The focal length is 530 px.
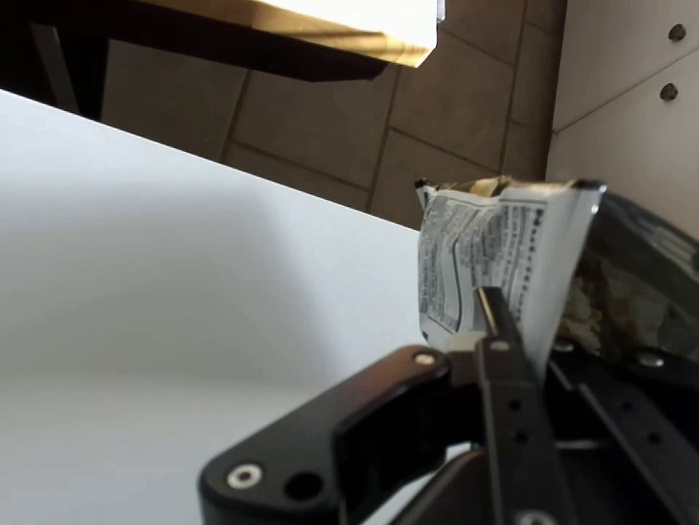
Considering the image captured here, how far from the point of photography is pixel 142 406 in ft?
0.873

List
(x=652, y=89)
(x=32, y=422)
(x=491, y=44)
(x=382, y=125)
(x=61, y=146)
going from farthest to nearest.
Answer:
(x=491, y=44) > (x=382, y=125) > (x=652, y=89) > (x=61, y=146) > (x=32, y=422)

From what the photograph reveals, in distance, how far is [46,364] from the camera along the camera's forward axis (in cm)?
25.6

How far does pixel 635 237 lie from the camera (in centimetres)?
12.1

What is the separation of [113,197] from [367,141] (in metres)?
0.932

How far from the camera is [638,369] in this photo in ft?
0.363

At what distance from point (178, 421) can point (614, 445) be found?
23.0cm

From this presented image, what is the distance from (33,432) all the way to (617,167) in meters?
1.045

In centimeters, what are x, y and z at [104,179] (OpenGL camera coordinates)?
(-12.1, 4.1, -27.9)

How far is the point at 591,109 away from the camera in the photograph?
115.0 cm

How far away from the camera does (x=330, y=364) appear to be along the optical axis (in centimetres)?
30.2

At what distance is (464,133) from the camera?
1.249m

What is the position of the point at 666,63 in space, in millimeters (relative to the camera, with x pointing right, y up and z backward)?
(597, 375, -958)

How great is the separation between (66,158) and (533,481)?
27.2 centimetres

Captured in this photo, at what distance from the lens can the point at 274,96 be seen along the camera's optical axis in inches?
43.82

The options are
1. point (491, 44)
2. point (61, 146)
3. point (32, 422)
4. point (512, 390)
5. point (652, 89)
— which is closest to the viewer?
point (512, 390)

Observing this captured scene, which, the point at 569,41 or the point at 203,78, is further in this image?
the point at 569,41

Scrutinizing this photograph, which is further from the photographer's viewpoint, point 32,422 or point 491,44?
point 491,44

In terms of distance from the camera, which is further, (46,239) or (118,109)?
(118,109)

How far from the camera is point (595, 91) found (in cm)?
115.7

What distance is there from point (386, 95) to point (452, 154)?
20.1 cm

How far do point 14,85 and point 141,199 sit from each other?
0.281 meters

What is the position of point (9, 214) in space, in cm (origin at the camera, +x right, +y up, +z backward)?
(-15.5, 2.2, -26.2)
